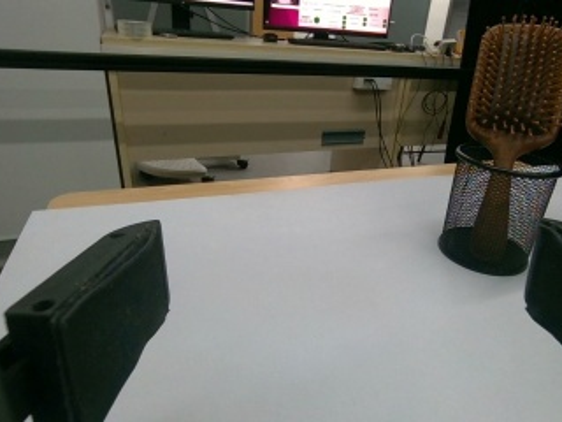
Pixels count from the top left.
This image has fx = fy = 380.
[INFO] the hairbrush near x=518, y=78 camera distance: 0.327 metres.
[INFO] the point at x=332, y=67 distance from viewpoint: 1.198 metres.
[INFO] depth to the point at x=501, y=30: 0.336 metres.
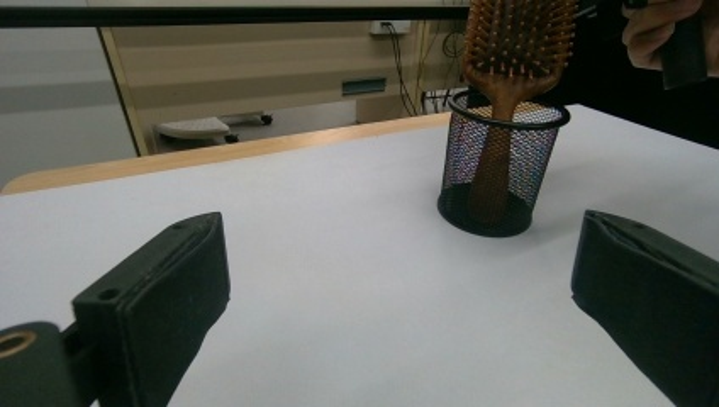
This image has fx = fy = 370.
[INFO] the cup near x=496, y=160 camera distance: 0.269 metres.
[INFO] the point at x=674, y=204 distance from viewpoint: 0.353 metres.
[INFO] depth to the point at x=111, y=224: 0.297 metres.
